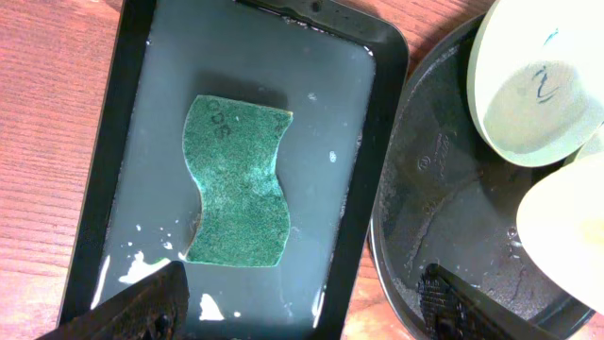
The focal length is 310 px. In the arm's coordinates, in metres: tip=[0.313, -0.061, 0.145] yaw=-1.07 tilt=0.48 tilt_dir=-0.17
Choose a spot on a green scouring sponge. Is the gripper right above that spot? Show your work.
Green scouring sponge: at (237, 179)
Going straight down, the gripper lands at: (247, 203)
Error right in the picture: about -0.007 m
Error up in the picture: about 0.017 m
Picture right, in the arm's axes = (cos(yaw), sin(yaw)) = (cos(-1.07), sin(-1.07)) = (0.480, -0.877)
Picture up, in the arm's axes = (-sin(yaw), cos(yaw)) = (0.877, 0.480)
Move = error right * picture right + error up * picture up = -0.007 * (0.480, -0.877) + 0.017 * (0.877, 0.480) = (0.012, 0.014) m
Goal = tip + move = (0.313, -0.061) + (0.012, 0.014) = (0.325, -0.047) m
Length of the move = sqrt(0.012^2 + 0.014^2) = 0.018 m
Lined up (within 0.02 m)? 0.018 < 0.02, so yes
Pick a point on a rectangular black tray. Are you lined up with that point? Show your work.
Rectangular black tray: at (377, 124)
Going straight down, the gripper lands at: (247, 203)
Error right in the picture: about 0.105 m
Error up in the picture: about 0.059 m
Picture right, in the arm's axes = (cos(yaw), sin(yaw)) = (cos(-1.07), sin(-1.07)) = (0.480, -0.877)
Picture up, in the arm's axes = (-sin(yaw), cos(yaw)) = (0.877, 0.480)
Move = error right * picture right + error up * picture up = 0.105 * (0.480, -0.877) + 0.059 * (0.877, 0.480) = (0.102, -0.064) m
Goal = tip + move = (0.313, -0.061) + (0.102, -0.064) = (0.415, -0.125) m
Length of the move = sqrt(0.102^2 + (-0.064)^2) = 0.120 m
Lined up (within 0.02 m)? 0.120 >= 0.02, so no
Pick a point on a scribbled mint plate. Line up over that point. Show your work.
Scribbled mint plate: at (533, 79)
Going straight down, the gripper lands at: (247, 203)
Error right in the picture: about 0.275 m
Error up in the picture: about 0.106 m
Picture right, in the arm's axes = (cos(yaw), sin(yaw)) = (cos(-1.07), sin(-1.07)) = (0.480, -0.877)
Picture up, in the arm's axes = (-sin(yaw), cos(yaw)) = (0.877, 0.480)
Move = error right * picture right + error up * picture up = 0.275 * (0.480, -0.877) + 0.106 * (0.877, 0.480) = (0.225, -0.190) m
Goal = tip + move = (0.313, -0.061) + (0.225, -0.190) = (0.538, -0.251) m
Length of the move = sqrt(0.225^2 + (-0.190)^2) = 0.294 m
Already lined up (within 0.02 m)? 0.294 >= 0.02, so no
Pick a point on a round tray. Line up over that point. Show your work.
Round tray: at (444, 190)
Going straight down, the gripper lands at: (247, 203)
Error right in the picture: about 0.187 m
Error up in the picture: about 0.000 m
Picture right, in the arm's axes = (cos(yaw), sin(yaw)) = (cos(-1.07), sin(-1.07)) = (0.480, -0.877)
Picture up, in the arm's axes = (-sin(yaw), cos(yaw)) = (0.877, 0.480)
Move = error right * picture right + error up * picture up = 0.187 * (0.480, -0.877) + 0.000 * (0.877, 0.480) = (0.090, -0.164) m
Goal = tip + move = (0.313, -0.061) + (0.090, -0.164) = (0.403, -0.225) m
Length of the move = sqrt(0.090^2 + (-0.164)^2) = 0.187 m
Already lined up (within 0.02 m)? 0.187 >= 0.02, so no
